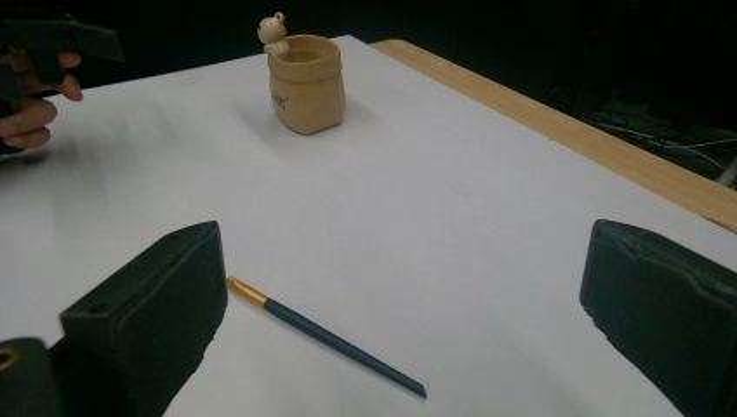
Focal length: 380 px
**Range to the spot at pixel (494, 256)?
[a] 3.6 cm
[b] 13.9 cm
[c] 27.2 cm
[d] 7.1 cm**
c

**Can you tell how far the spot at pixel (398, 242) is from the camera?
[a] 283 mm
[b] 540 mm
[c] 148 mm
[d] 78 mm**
a

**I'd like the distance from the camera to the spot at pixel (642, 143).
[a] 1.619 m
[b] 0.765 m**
a

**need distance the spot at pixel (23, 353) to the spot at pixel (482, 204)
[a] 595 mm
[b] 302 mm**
b

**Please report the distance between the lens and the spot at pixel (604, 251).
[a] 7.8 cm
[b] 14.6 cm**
a

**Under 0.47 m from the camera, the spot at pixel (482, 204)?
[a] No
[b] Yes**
b

